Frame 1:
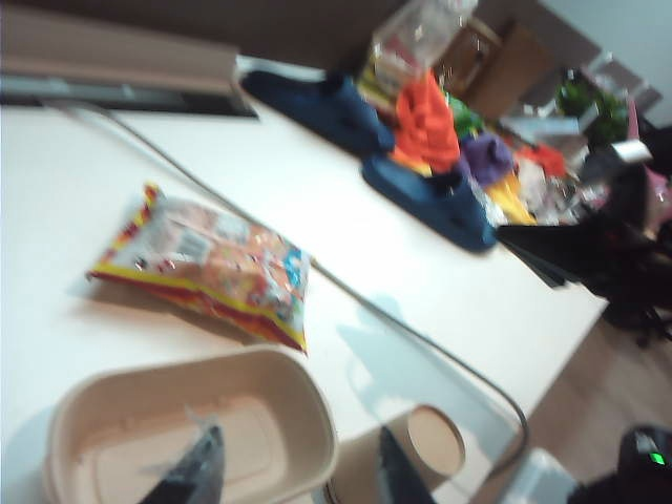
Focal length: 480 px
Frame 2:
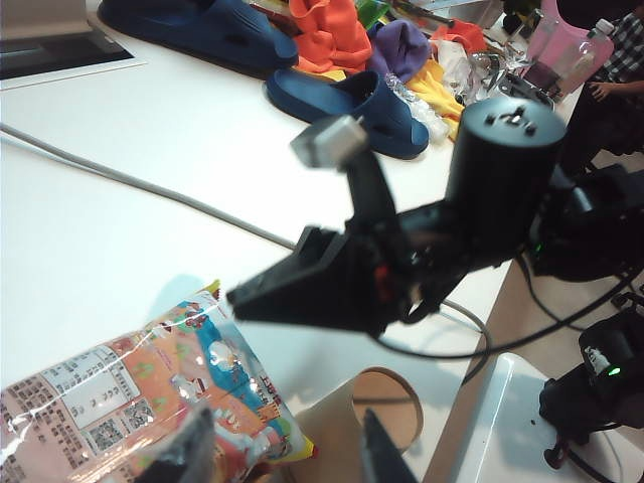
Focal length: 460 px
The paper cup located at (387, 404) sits 12 inches from the camera.
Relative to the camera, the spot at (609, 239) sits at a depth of 11 inches.
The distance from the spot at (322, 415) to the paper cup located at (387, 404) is 2 inches.
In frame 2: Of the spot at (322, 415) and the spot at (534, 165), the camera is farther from the spot at (322, 415).
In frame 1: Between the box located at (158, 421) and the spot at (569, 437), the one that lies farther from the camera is the spot at (569, 437).
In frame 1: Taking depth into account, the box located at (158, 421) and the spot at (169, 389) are 1 inch apart.
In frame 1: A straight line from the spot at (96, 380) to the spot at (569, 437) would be 83 inches long.
